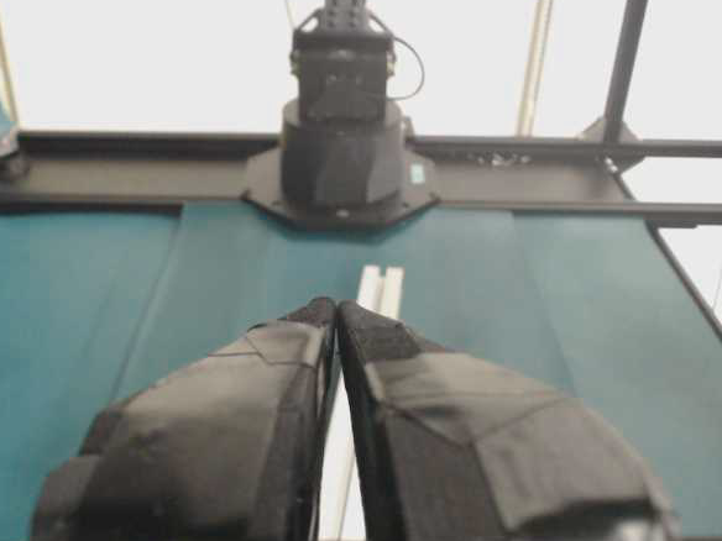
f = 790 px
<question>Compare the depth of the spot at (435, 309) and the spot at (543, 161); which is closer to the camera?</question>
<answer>the spot at (435, 309)</answer>
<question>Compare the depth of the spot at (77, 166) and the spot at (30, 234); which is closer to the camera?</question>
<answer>the spot at (30, 234)</answer>
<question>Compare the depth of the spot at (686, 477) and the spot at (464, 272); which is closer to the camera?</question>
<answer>the spot at (686, 477)</answer>
